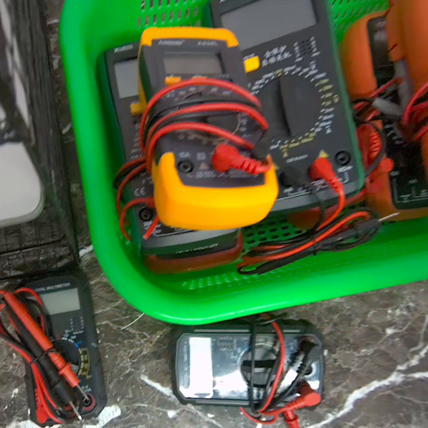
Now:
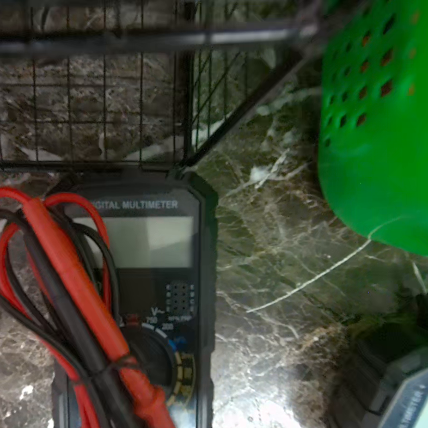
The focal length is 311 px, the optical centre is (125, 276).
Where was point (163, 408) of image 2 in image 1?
[70, 369]
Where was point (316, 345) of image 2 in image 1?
[159, 339]
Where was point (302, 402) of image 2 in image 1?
[159, 371]
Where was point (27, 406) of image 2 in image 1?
[16, 400]
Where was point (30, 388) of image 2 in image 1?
[17, 390]
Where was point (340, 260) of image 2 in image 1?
hidden
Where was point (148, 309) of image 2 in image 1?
[63, 331]
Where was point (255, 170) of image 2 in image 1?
hidden
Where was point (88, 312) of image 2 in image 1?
[33, 332]
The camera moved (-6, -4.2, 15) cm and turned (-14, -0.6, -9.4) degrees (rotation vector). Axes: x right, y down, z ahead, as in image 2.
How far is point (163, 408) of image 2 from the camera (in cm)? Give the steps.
In image 1: (70, 369)
Lens distortion: small, but non-square pixels can throw off triangulation
Depth ≈ 10.7 cm
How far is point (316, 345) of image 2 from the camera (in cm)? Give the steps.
In image 1: (159, 339)
Lens distortion: small
Without the rotation = (159, 339) rotated by (14, 0.6, 9.4) degrees = (157, 267)
Disparity in x = 157 - 316 = -159 px
Pixels from centre = 157 - 125 = 32 px
Depth = (focal length * move right - pixels from centre * move ahead) / disparity = (311 * (-6) - 32 * 15) / (-159) = (-1866 - 480) / (-159) = -2346 / (-159) = 14.8 cm
